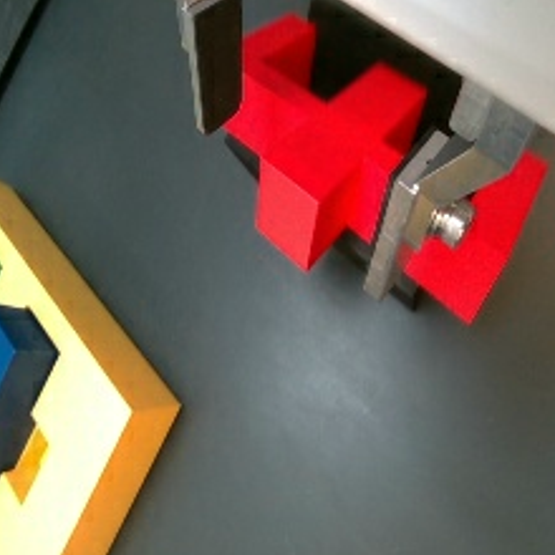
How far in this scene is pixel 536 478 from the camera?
0.651 ft

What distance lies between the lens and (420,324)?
0.225m

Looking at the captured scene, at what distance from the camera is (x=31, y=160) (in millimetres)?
345

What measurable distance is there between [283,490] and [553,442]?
0.142 meters

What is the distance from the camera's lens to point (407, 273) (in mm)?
182

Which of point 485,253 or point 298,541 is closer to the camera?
point 485,253

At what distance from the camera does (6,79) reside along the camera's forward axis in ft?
1.222

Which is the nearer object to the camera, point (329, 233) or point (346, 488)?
point (329, 233)

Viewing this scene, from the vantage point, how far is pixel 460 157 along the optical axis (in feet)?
0.334

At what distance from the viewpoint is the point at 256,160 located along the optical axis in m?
0.216

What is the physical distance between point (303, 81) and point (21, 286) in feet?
0.686

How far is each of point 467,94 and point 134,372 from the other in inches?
8.65

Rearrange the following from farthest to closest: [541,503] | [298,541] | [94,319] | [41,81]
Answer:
1. [41,81]
2. [94,319]
3. [298,541]
4. [541,503]

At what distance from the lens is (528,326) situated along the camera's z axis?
0.208 m

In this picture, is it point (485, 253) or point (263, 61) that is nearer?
point (485, 253)

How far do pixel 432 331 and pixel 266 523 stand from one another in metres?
0.128

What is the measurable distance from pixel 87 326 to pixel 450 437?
220 millimetres

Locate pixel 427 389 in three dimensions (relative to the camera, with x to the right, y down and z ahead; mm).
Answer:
(82, 46, 219)

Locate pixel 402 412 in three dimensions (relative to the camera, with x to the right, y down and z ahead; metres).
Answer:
(0.069, 0.056, 0.221)

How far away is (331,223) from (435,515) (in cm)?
13.1

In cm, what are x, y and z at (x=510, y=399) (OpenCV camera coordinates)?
(12.0, 4.7, 20.6)

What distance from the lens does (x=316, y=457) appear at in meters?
0.233

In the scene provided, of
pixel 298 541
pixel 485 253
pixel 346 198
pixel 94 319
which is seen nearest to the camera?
pixel 485 253
